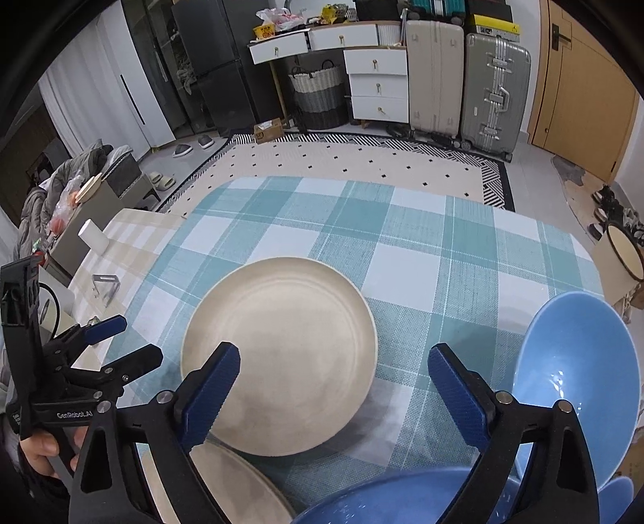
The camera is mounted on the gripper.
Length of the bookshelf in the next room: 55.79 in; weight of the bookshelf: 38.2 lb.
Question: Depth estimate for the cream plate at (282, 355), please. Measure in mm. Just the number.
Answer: 247

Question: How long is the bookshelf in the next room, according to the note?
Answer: 55.79 in

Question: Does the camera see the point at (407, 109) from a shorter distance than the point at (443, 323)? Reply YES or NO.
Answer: NO

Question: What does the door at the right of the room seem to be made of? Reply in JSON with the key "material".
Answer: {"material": "wood"}

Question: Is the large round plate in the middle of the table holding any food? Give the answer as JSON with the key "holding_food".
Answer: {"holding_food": false}

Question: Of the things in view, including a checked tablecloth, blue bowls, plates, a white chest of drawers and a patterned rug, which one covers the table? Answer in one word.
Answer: Tablecloth

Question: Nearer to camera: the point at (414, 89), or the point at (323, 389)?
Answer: point at (323, 389)

